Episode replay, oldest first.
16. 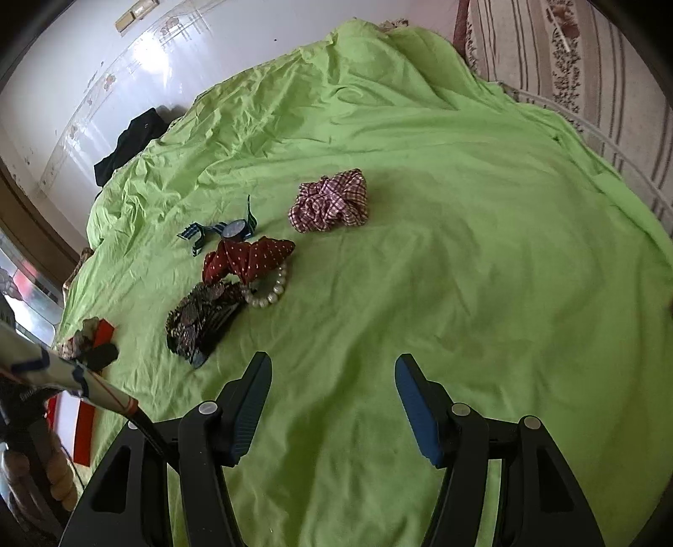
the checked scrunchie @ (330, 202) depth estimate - 23 centimetres
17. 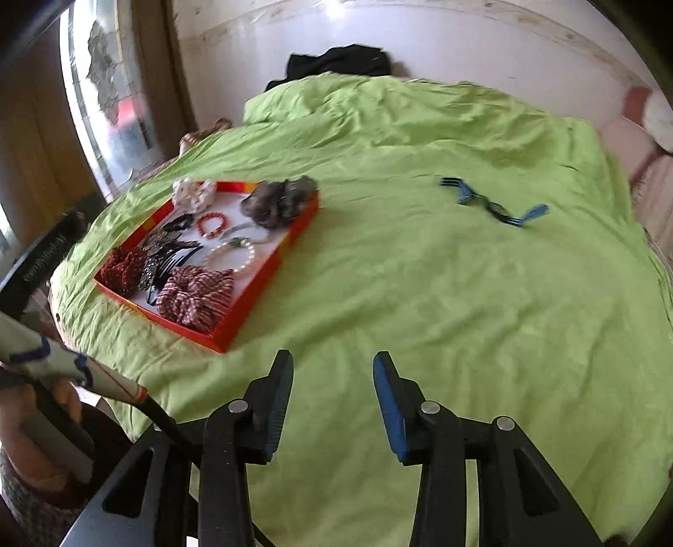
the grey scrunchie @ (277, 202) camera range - 32 centimetres
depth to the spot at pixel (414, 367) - 20 centimetres
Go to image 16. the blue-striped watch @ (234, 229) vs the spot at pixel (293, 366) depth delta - 14 centimetres
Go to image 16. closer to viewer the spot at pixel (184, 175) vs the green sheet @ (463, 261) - The green sheet @ (463, 261)
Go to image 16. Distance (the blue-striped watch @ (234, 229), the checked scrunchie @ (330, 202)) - 16 centimetres
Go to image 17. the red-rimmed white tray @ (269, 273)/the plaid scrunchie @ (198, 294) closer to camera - The plaid scrunchie
